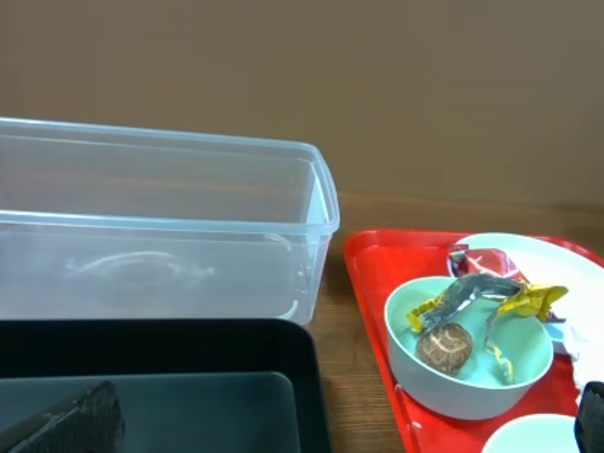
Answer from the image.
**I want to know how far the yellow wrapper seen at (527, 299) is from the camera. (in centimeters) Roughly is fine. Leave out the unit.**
31

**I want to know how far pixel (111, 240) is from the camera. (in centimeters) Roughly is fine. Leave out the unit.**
32

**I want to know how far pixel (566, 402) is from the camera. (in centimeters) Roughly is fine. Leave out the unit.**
32

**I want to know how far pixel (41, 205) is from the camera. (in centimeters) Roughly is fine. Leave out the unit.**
48

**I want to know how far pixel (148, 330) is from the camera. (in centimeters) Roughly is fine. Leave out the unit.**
31

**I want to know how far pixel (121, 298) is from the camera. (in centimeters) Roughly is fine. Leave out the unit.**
35

